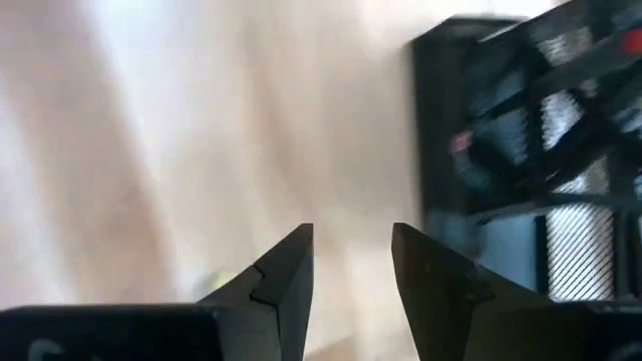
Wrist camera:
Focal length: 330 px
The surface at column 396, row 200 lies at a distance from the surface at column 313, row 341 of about 0.095 meters.
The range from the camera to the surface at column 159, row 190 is 0.155 meters.
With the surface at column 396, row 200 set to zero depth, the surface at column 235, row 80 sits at -0.034 meters.
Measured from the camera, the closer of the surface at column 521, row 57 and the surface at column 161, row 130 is the surface at column 161, row 130.
